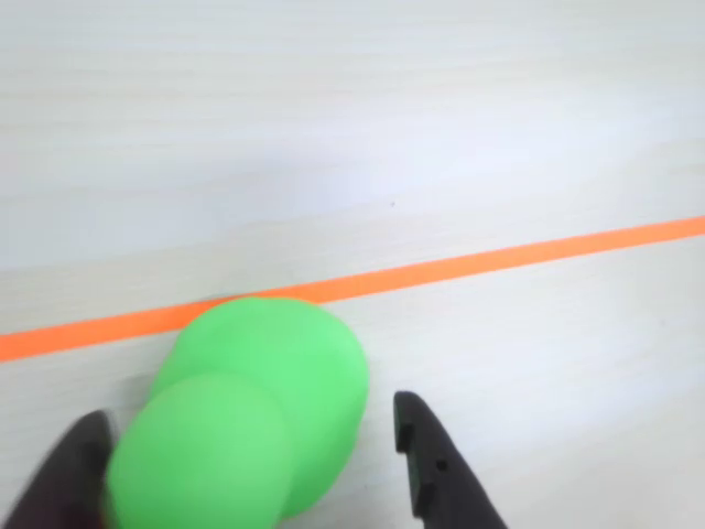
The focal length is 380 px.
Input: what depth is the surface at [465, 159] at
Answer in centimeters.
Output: About 19.6 cm
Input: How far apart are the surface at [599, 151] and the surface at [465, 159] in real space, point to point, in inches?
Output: About 3.3 in
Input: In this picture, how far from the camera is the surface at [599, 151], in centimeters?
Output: About 21.3 cm
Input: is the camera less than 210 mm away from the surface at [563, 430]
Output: Yes
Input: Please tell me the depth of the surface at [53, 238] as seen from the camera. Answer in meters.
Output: About 0.146 m
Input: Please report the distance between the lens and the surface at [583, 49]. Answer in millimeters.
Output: About 251 mm
